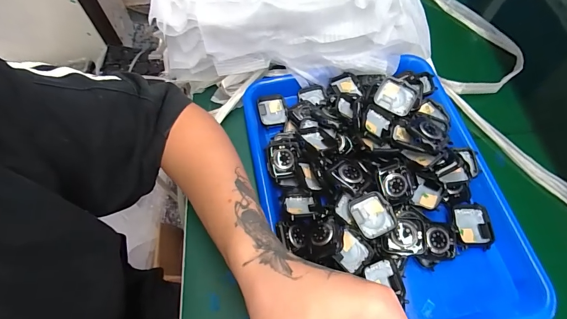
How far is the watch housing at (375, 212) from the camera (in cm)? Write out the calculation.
Endpoints: (363, 195), (383, 235)
Actual size: about 4.5 cm
Size in the image = sqrt((383 - 363)^2 + (235 - 195)^2) = 45 px
Focal length: about 330 px
Distance from the camera = focal length * actual size / size in the image = 330 * 4.5 / 45 = 33.0 cm
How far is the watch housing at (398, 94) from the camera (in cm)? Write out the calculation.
Endpoints: (378, 88), (413, 106)
Actual size: about 4.7 cm
Size in the image = sqrt((413 - 378)^2 + (106 - 88)^2) = 39 px
Distance from the camera = focal length * actual size / size in the image = 330 * 4.7 / 39 = 39.8 cm
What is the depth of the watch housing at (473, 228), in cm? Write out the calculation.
Endpoints: (475, 203), (475, 246)
Actual size: about 4.6 cm
Size in the image = 246 - 203 = 43 px
Distance from the camera = focal length * actual size / size in the image = 330 * 4.6 / 43 = 35.3 cm
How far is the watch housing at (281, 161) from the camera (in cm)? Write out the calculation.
Endpoints: (280, 143), (280, 178)
Actual size: about 4.0 cm
Size in the image = 178 - 143 = 35 px
Distance from the camera = focal length * actual size / size in the image = 330 * 4.0 / 35 = 37.7 cm
